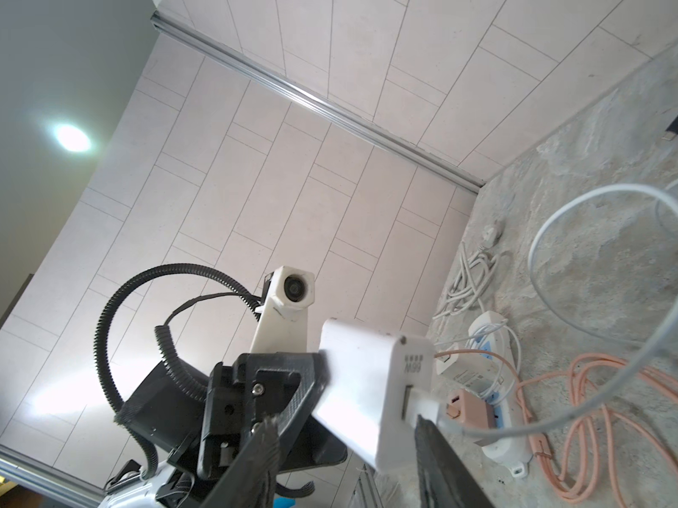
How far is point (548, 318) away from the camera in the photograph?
342mm

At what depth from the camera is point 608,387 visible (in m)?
0.233

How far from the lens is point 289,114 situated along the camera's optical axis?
0.811 metres

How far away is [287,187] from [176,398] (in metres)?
0.619

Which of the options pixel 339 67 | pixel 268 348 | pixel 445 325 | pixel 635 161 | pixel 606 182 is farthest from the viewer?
pixel 339 67

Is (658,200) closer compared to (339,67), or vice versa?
(658,200)

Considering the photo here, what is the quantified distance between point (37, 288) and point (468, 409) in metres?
0.972

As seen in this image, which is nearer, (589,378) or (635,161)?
(589,378)

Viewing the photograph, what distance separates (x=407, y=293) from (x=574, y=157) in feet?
1.437

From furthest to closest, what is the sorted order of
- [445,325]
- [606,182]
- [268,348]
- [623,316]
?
[445,325] > [606,182] > [623,316] > [268,348]

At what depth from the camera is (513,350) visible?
37.4 centimetres

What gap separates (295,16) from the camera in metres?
0.616

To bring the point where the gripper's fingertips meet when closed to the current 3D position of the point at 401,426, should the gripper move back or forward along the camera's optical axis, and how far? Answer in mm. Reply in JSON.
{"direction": "forward", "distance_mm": 20}

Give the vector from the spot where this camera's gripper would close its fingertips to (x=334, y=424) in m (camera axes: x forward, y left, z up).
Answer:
(0.036, 0.003, -0.017)

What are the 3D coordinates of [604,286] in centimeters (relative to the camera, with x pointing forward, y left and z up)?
(28.9, -27.8, -3.3)

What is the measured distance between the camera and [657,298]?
0.784 ft

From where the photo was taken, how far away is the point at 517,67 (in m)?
0.498

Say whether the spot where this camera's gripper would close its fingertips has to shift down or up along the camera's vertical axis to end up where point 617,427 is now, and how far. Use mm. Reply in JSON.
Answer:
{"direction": "down", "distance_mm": 78}

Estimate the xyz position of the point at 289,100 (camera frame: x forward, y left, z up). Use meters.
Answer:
(0.814, 0.137, 0.388)

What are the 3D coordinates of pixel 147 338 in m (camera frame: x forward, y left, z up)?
(0.701, 0.470, -0.197)

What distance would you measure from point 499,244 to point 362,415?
514mm

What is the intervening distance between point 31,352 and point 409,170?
3.391 ft

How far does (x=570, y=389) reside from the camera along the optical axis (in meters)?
0.267

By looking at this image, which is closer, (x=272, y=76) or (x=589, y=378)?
(x=589, y=378)

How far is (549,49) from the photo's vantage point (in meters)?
0.453

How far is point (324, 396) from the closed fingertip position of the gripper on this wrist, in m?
0.048

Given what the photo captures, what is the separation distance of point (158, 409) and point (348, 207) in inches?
24.94
